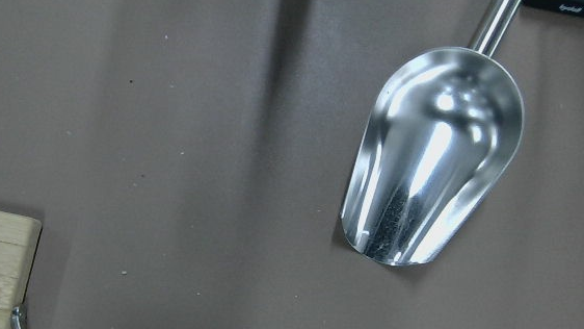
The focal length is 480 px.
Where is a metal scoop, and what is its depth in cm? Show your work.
Position in the image: (433, 159)
Endpoints: (389, 78), (505, 169)
Size in pixels = √((505 − 389)² + (169 − 78)²) = 147 px
True size ≈ 9.7 cm
Distance = focal length × true size ÷ size in pixels = 480 × 9.7 ÷ 147 = 31.7 cm
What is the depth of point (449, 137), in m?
0.327
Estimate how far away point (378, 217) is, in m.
0.331
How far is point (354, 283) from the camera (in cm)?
34.5
